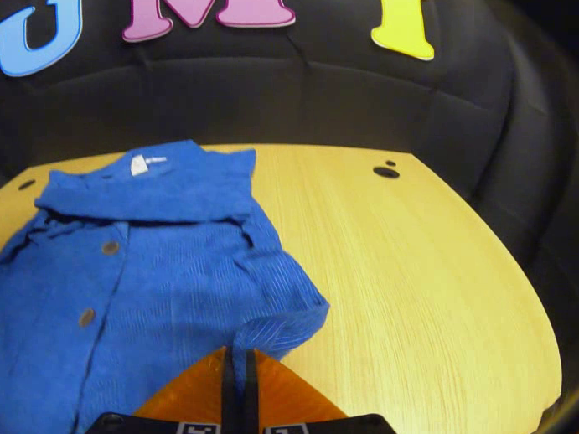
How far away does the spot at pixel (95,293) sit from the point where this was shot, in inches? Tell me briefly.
About 7.6in.

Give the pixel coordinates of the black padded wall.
(241,94)

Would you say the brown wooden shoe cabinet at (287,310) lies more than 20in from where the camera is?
I don't see any brown wooden shoe cabinet in this image.

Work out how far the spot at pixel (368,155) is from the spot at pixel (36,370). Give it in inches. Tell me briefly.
About 27.0in.

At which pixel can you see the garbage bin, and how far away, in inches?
I can't tell, because I don't see any garbage bin.

